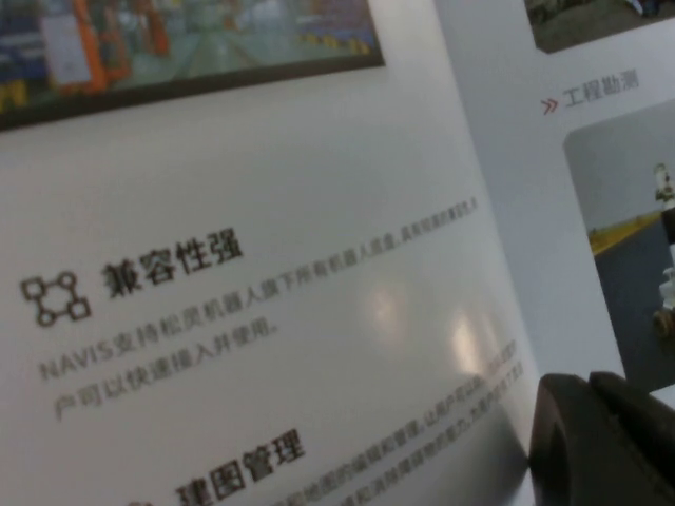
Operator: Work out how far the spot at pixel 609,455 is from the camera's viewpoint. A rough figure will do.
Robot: 8 cm
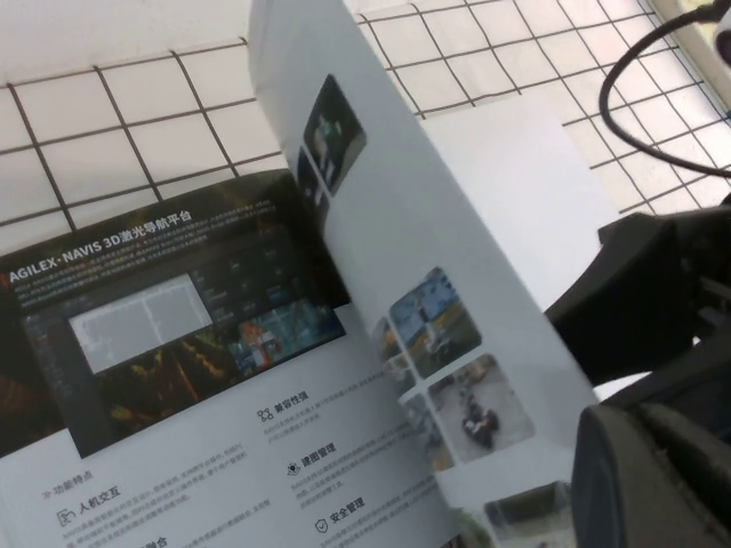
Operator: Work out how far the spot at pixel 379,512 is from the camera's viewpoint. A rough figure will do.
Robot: 37 cm
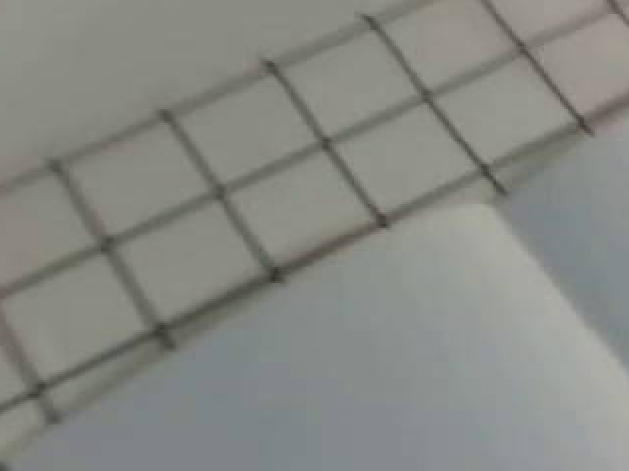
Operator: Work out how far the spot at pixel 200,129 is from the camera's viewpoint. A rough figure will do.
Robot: 51 cm
